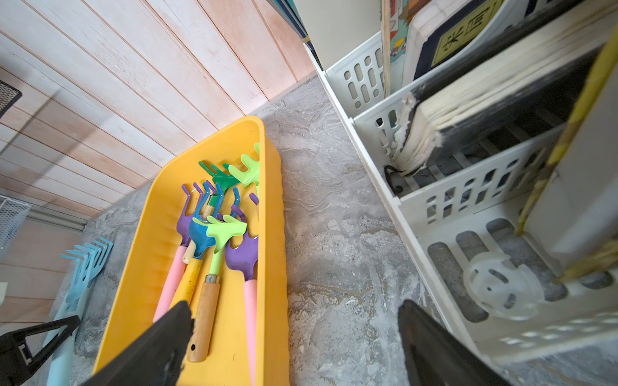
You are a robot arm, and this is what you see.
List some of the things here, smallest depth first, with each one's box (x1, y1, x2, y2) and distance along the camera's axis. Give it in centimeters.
book: [392, 0, 618, 175]; 9.8 cm
book: [381, 0, 430, 97]; 13.5 cm
book: [402, 0, 547, 85]; 13.9 cm
white plastic basket: [314, 33, 618, 364]; 15.4 cm
yellow plastic tray: [93, 116, 289, 386]; 35.1 cm

